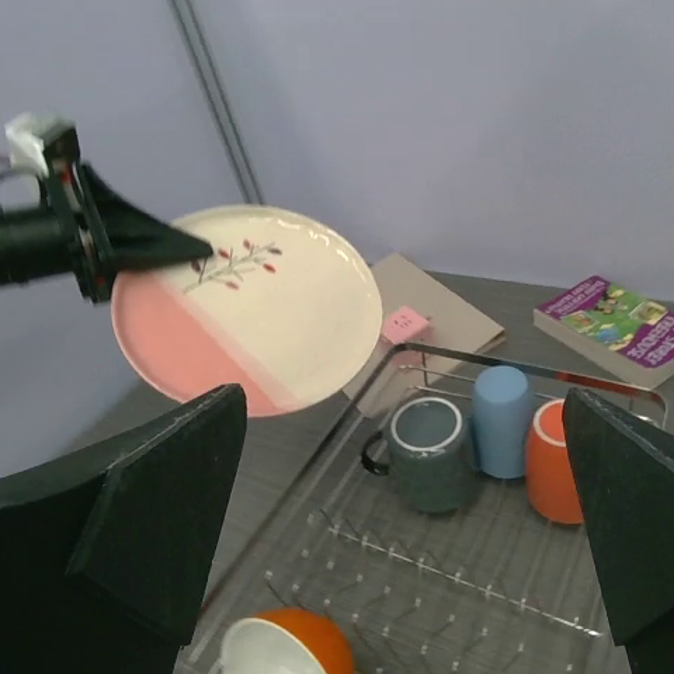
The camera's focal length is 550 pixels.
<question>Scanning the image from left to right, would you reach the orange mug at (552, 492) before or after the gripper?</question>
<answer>After.</answer>
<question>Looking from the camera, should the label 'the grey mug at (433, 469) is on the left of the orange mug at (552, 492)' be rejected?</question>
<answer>No.</answer>
